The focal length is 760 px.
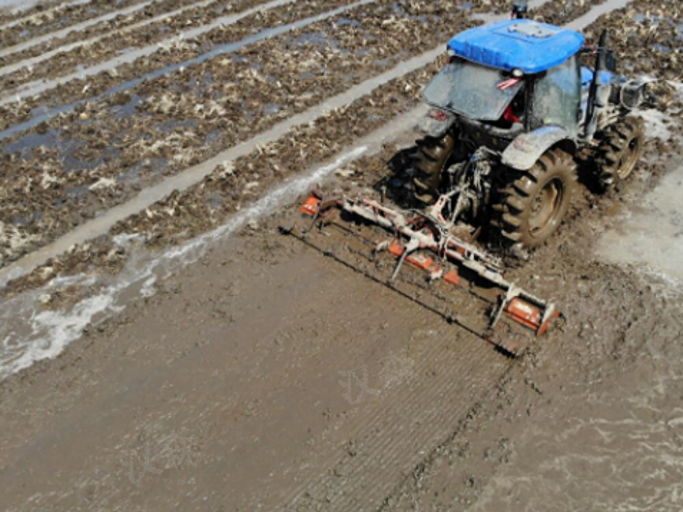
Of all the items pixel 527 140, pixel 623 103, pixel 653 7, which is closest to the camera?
pixel 527 140

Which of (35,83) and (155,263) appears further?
(35,83)

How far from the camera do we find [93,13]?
588 inches

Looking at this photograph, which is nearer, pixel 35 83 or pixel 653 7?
pixel 35 83

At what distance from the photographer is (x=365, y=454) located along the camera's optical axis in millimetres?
5642

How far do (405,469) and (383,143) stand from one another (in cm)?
544

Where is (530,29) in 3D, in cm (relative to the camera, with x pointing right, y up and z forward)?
(185, 224, 724)

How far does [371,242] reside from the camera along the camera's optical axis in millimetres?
7617

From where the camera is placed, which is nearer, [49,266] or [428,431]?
[428,431]

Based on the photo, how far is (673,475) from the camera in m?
5.25

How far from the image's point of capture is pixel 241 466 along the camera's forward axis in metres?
5.60

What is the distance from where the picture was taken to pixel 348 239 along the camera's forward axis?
25.5ft

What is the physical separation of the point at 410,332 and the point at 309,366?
3.08 ft

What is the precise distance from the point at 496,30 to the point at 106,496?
5289 mm

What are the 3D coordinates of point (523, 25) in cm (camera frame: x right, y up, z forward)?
(180, 231, 733)

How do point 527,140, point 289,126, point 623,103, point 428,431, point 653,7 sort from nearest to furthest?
point 428,431 < point 527,140 < point 623,103 < point 289,126 < point 653,7

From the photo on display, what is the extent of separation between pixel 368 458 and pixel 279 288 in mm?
2268

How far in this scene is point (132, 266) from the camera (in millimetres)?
7941

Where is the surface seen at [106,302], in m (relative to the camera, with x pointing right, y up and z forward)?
(-2.17, -0.43, 7.43)

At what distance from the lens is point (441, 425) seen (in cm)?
584

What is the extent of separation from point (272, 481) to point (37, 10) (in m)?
12.7

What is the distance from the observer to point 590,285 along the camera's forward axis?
715 centimetres

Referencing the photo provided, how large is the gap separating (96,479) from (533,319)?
3.61 meters
